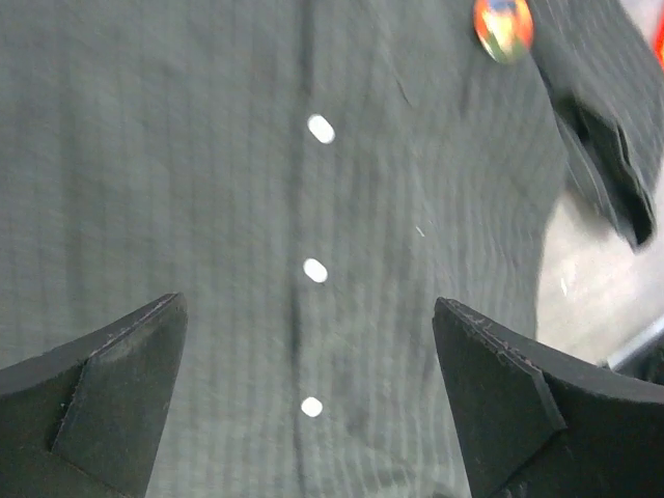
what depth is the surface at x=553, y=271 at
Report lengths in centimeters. Roughly 40.3 cm.
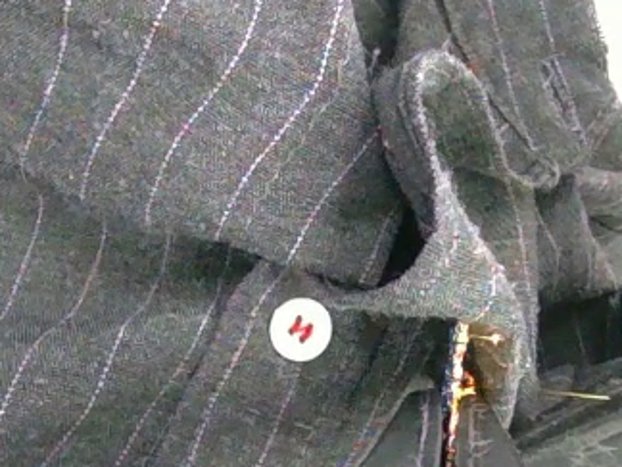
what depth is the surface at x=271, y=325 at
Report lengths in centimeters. Roughly 15.5 cm.
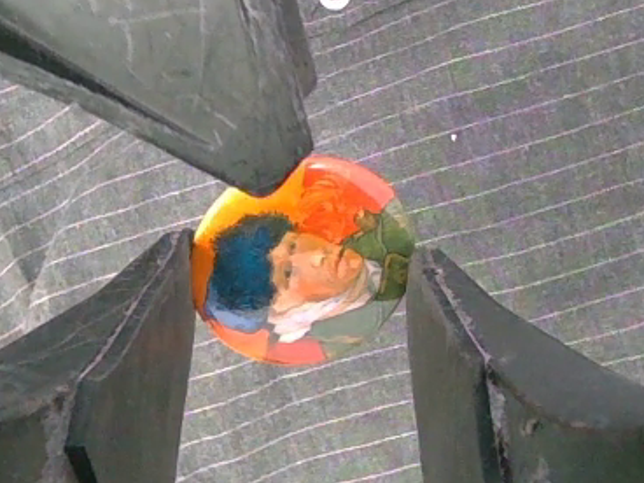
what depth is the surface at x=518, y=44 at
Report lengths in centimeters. Roughly 26.1 cm.
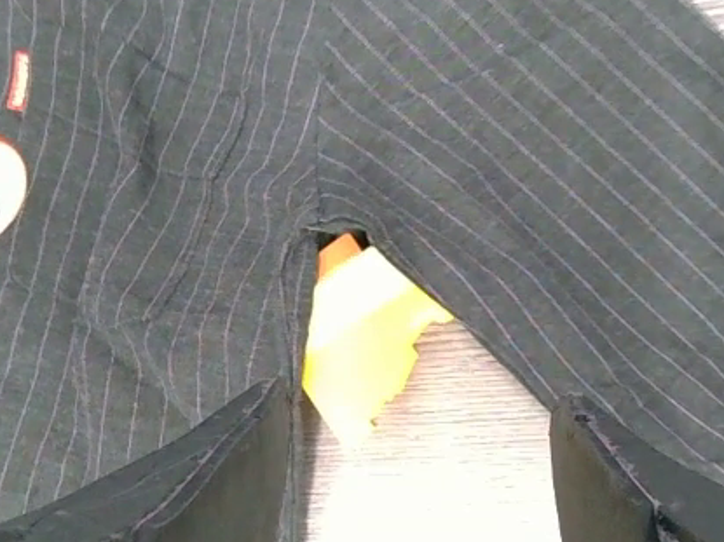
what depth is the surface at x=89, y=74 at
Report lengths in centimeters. Roughly 34.0 cm.
